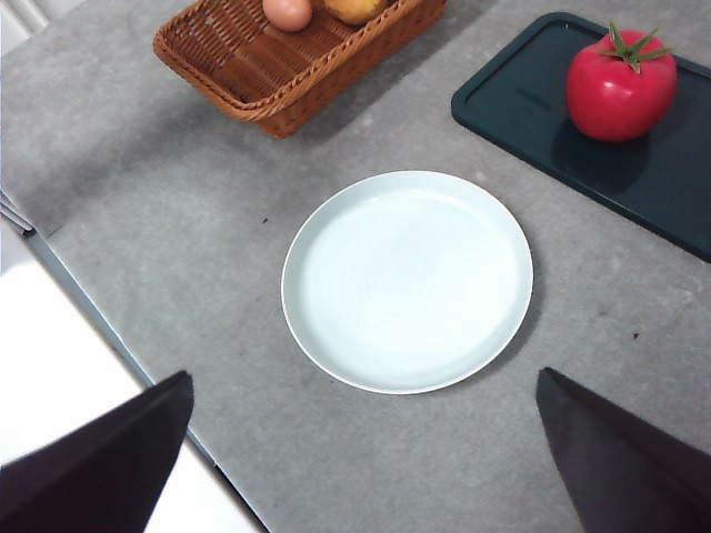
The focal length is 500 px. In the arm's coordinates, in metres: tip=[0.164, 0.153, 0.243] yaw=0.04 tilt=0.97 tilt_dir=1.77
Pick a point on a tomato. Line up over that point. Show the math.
Tomato: at (620, 83)
Going straight down, the gripper lands at: (444, 510)
Gap right in the picture ≈ 0.150 m
Gap up in the picture ≈ 0.257 m
Picture right, in the arm's axes = (cos(yaw), sin(yaw)) = (cos(0.04), sin(0.04)) = (0.999, 0.040)
Picture up, in the arm's axes = (-sin(yaw), cos(yaw)) = (-0.040, 0.999)
Move = gap right × picture right + gap up × picture up = 0.150 × (0.999, 0.040) + 0.257 × (-0.040, 0.999) = (0.140, 0.263) m
New position = tip + move = (0.164, 0.153) + (0.140, 0.263) = (0.304, 0.416) m
Distance to move = √(0.140² + 0.263²) = 0.298 m
Already lined up (within 0.02 m)? 0.298 ≥ 0.02, so no
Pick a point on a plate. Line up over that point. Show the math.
Plate: at (408, 272)
Going straight down, the gripper lands at: (444, 510)
Gap right in the picture ≈ -0.013 m
Gap up in the picture ≈ 0.164 m
Picture right, in the arm's axes = (cos(yaw), sin(yaw)) = (cos(0.04), sin(0.04)) = (0.999, 0.040)
Picture up, in the arm's axes = (-sin(yaw), cos(yaw)) = (-0.040, 0.999)
Move = gap right × picture right + gap up × picture up = -0.013 × (0.999, 0.040) + 0.164 × (-0.040, 0.999) = (-0.020, 0.163) m
New position = tip + move = (0.164, 0.153) + (-0.020, 0.163) = (0.144, 0.316) m
Distance to move = √((-0.020)² + 0.163²) = 0.164 m
Already lined up (within 0.02 m)? 0.164 ≥ 0.02, so no
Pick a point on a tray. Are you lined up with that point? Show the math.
Tray: at (652, 178)
Going straight down, the gripper lands at: (444, 510)
Gap right in the picture ≈ 0.177 m
Gap up in the picture ≈ 0.223 m
Picture right, in the arm's axes = (cos(yaw), sin(yaw)) = (cos(0.04), sin(0.04)) = (0.999, 0.040)
Picture up, in the arm's axes = (-sin(yaw), cos(yaw)) = (-0.040, 0.999)
Move = gap right × picture right + gap up × picture up = 0.177 × (0.999, 0.040) + 0.223 × (-0.040, 0.999) = (0.168, 0.230) m
New position = tip + move = (0.164, 0.153) + (0.168, 0.230) = (0.332, 0.383) m
Distance to move = √(0.168² + 0.230²) = 0.285 m
Lined up (within 0.02 m)? 0.285 ≥ 0.02, so no
